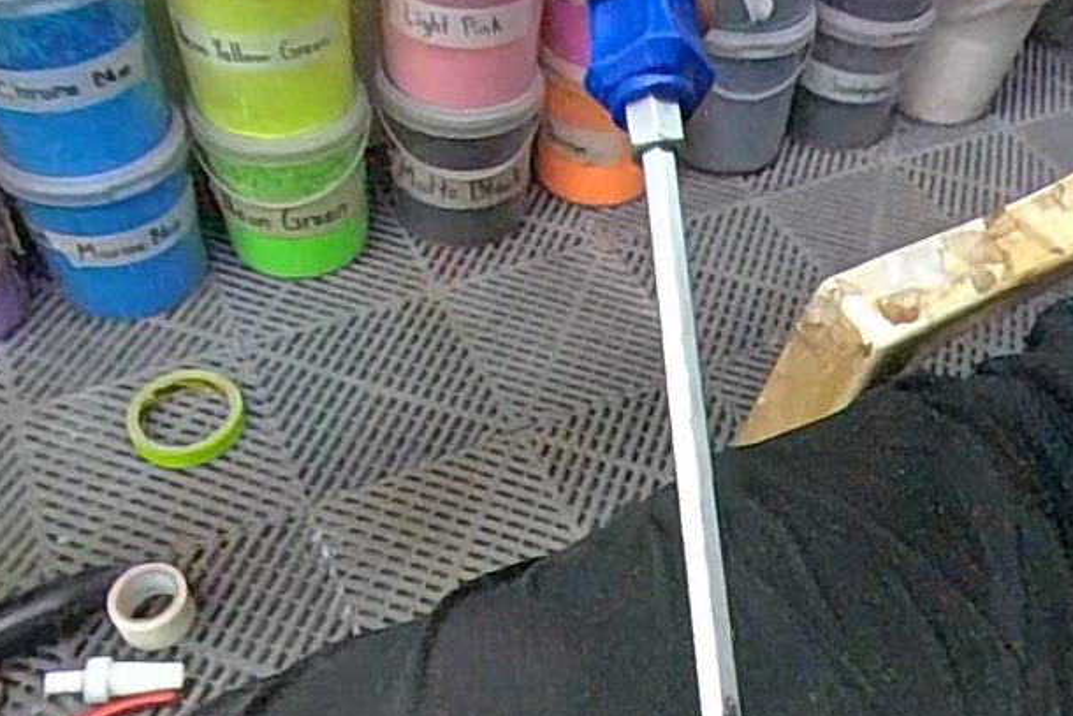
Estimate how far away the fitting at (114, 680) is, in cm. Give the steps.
Edge pixels: (42, 690), (184, 666)
Physical span ~ 10.5 cm
Apparent span = sqrt((184 - 42)**2 + (690 - 666)**2) = 144 px
Focal length ~ 1000 px
Distance = focal length * physical span / apparent span = 1000 * 10.5 / 144 = 72.9 cm
